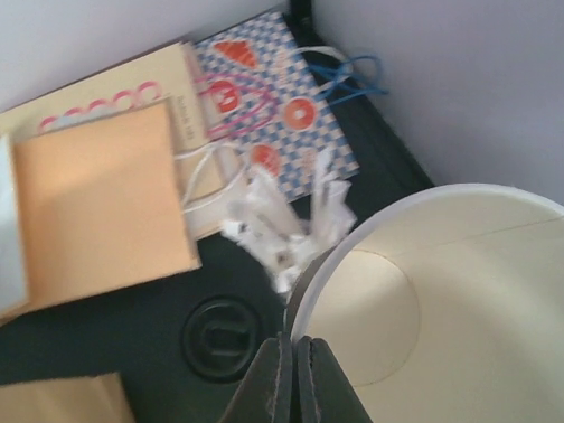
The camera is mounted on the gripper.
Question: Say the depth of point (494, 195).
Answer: Roughly 0.10 m from the viewpoint.

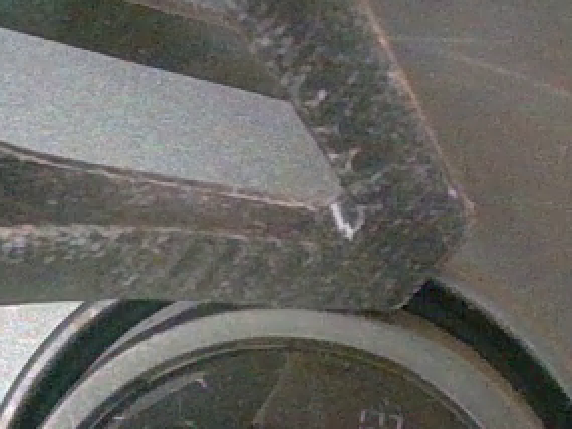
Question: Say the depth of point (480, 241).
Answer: Roughly 0.20 m from the viewpoint.

